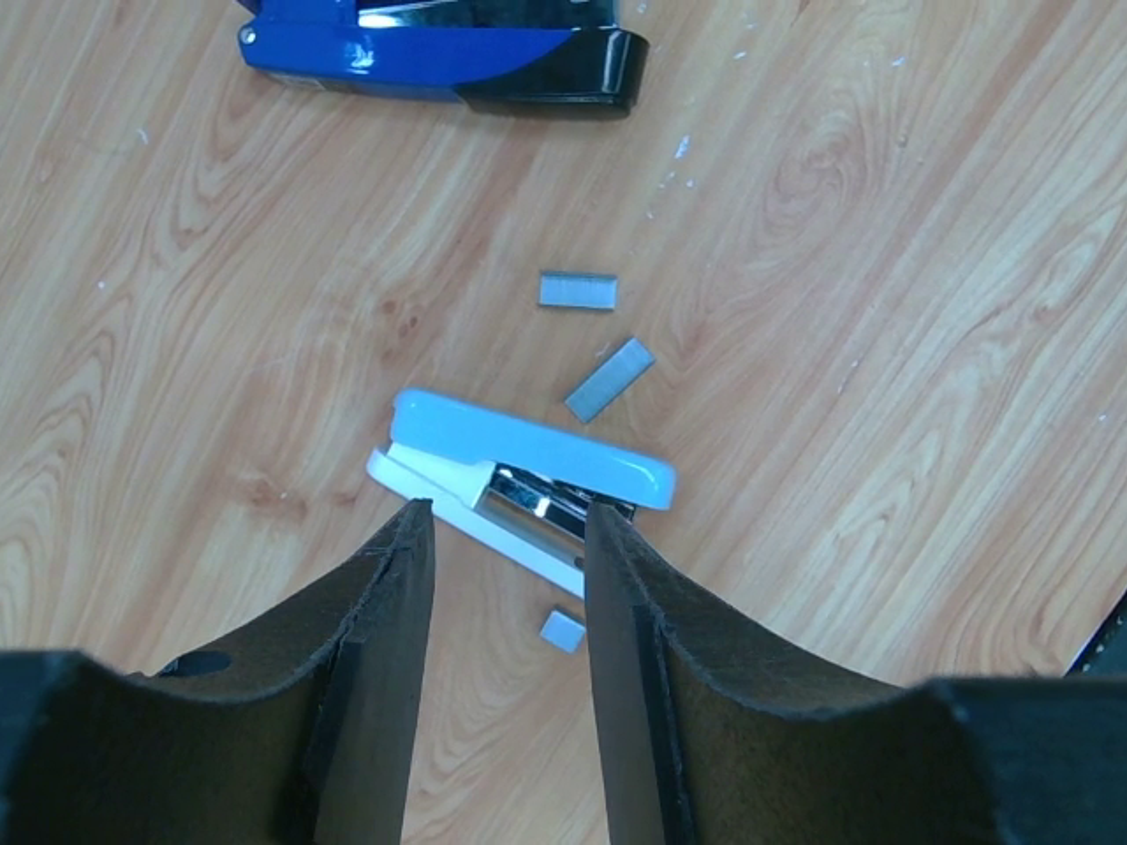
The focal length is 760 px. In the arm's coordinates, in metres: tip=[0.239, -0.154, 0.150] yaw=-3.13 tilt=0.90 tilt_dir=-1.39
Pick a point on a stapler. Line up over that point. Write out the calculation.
Stapler: pixel (523, 57)
Where the gripper would land: (575, 477)
Error right in the image: about -0.020 m
Error up in the image: about 0.144 m
Image right, in the arm's axes = (cos(yaw), sin(yaw)) = (cos(-3.13), sin(-3.13)) = (-1.000, -0.012)
Image up, in the arm's axes = (-sin(yaw), cos(yaw)) = (0.012, -1.000)
Move = error right * image right + error up * image up = -0.020 * (-1.000, -0.012) + 0.144 * (0.012, -1.000) = (0.022, -0.144) m
Goal = tip + move = (0.239, -0.154) + (0.022, -0.144) = (0.261, -0.298) m
Length of the move = sqrt(0.022^2 + (-0.144)^2) = 0.146 m
Lined up before moving (within 0.02 m)? 0.146 >= 0.02, so no
